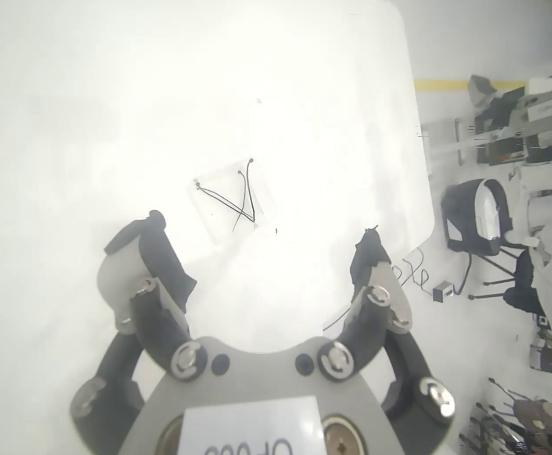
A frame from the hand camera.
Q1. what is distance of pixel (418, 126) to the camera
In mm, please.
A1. 547

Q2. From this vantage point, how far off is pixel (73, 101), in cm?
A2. 19.8

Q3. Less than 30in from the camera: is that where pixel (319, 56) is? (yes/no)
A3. yes

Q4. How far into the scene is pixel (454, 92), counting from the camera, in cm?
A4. 211.9

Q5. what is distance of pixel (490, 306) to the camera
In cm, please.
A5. 275.5

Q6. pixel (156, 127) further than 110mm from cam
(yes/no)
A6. yes

